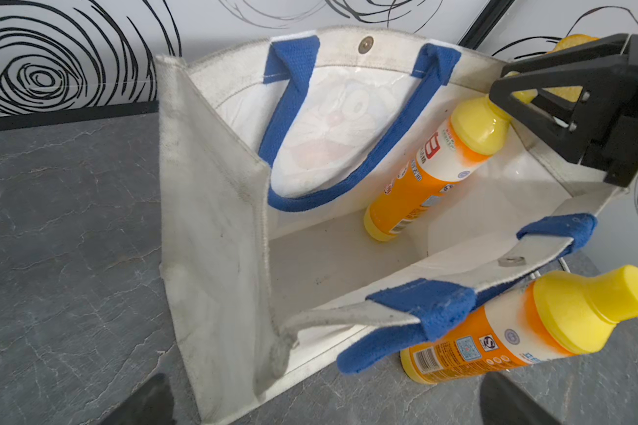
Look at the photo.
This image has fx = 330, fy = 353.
From the wrist camera's point of view, how high or low is the bag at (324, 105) relative to the gripper's aim? No need to be exact. Write numbers in words.
=> Up by three centimetres
Check whether the yellow squat bottle at (555, 316) lies right of the TCP.
=> Yes
